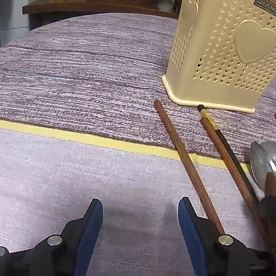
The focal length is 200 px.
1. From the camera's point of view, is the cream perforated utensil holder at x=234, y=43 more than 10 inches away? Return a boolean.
false
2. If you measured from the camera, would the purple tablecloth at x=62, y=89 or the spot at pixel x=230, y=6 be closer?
the spot at pixel x=230, y=6
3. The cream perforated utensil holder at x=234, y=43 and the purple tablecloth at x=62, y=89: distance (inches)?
7 inches
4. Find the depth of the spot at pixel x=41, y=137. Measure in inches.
6 inches
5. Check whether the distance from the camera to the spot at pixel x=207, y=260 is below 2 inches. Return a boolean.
false
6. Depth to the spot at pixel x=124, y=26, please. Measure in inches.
16 inches
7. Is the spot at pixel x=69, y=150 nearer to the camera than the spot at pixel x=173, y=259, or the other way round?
the spot at pixel x=173, y=259
